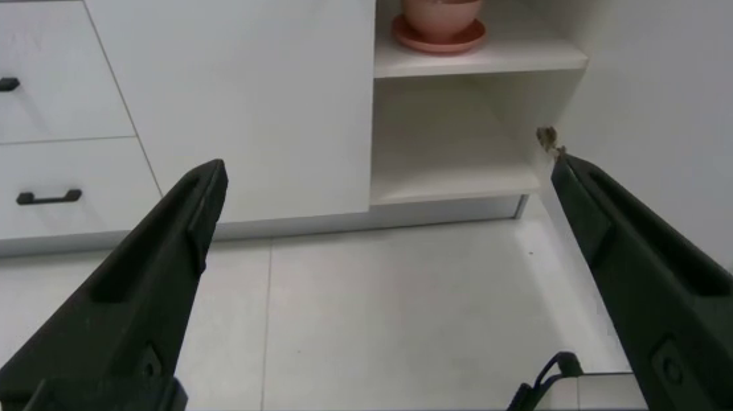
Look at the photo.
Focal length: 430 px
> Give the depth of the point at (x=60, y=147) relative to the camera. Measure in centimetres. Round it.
71 centimetres
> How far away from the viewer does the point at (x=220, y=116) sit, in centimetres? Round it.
69 centimetres
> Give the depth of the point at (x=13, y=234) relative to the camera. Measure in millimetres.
823 millimetres
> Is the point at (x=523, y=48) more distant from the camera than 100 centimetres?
nope
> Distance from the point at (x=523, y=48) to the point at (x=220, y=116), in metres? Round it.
0.54 metres
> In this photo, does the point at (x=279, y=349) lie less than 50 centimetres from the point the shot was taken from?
nope
